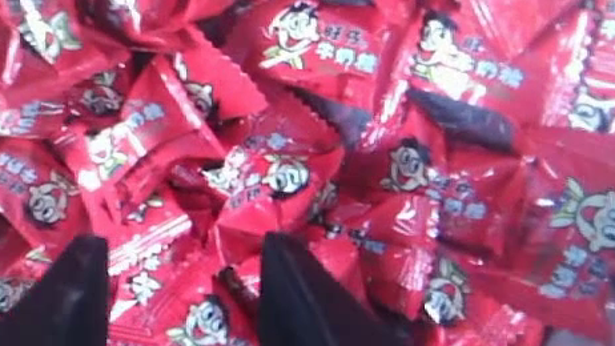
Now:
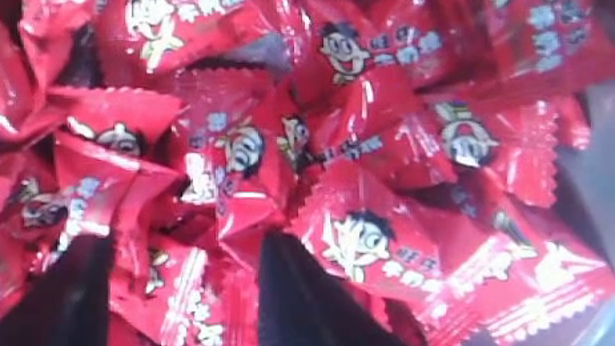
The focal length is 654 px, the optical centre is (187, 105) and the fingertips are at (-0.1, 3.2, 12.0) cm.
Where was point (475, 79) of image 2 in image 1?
[485, 261]
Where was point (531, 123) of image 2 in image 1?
[499, 323]
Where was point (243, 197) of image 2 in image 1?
[258, 208]
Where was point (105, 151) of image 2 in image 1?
[185, 97]
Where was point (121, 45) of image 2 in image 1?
[256, 33]
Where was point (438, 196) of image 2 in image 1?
[388, 321]
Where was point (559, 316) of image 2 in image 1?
out of view
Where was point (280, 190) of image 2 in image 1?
[290, 225]
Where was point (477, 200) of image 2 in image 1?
[414, 345]
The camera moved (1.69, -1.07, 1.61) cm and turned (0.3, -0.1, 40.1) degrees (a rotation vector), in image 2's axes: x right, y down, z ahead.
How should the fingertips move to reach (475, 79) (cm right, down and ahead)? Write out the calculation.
Same point in image 1: (485, 261)
Lens distortion: small
Without the rotation = (485, 261) rotated by (-0.3, 0.1, -40.1) degrees = (518, 35)
Disparity in y = 35 - 79 = -44 px
Pixels from centre = 35 - 105 = -70 px
Depth = (focal length × move down - pixels from centre × move ahead) / disparity = (654 × (-1.07) - (-70) × 1.61) / (-44) = (-699.78 - (-112.7)) / (-44) = -587.08 / (-44) = 13.3 cm
Right of the camera = (x - centre x) × depth / focal length = (475 - 187) × 13.3 / 654 = 5.9 cm
Down from the camera = (y - centre y) × depth / focal length = (79 - 105) × 13.3 / 654 = -0.5 cm
From the fingertips = (right, down, depth) - fingertips = (5.9, -0.5, 13.3) - (-0.1, 3.2, 12.0) = (6.0, -3.7, 1.3) cm
If I closed now, would that point be between the fingertips? no
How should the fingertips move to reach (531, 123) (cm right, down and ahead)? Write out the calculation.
Same point in image 1: (499, 323)
Lens distortion: small
Without the rotation = (499, 323) rotated by (-0.3, 0.1, -40.1) degrees = (569, 73)
Disparity in y = 73 - 123 = -50 px
Pixels from centre = 73 - 105 = -32 px
Depth = (focal length × move down - pixels from centre × move ahead) / disparity = (654 × (-1.07) - (-32) × 1.61) / (-50) = (-699.78 - (-51.52)) / (-50) = -648.26 / (-50) = 13.0 cm
Right of the camera = (x - centre x) × depth / focal length = (531 - 187) × 13.0 / 654 = 6.8 cm
Down from the camera = (y - centre y) × depth / focal length = (123 - 105) × 13.0 / 654 = 0.4 cm
From the fingertips = (right, down, depth) - fingertips = (6.8, 0.4, 13.0) - (-0.1, 3.2, 12.0) = (6.9, -2.8, 1.0) cm
If I closed now, would that point be between the fingertips? no
